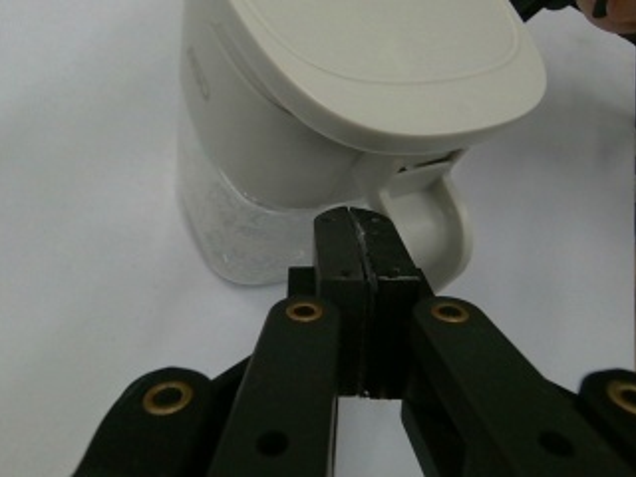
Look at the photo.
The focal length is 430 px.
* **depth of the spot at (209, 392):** 60 mm.
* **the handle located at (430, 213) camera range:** 102 mm.
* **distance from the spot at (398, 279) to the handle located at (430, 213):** 25 mm.
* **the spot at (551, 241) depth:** 240 mm.
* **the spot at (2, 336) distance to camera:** 143 mm.
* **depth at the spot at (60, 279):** 156 mm.
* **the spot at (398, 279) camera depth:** 83 mm.
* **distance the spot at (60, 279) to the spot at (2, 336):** 26 mm.
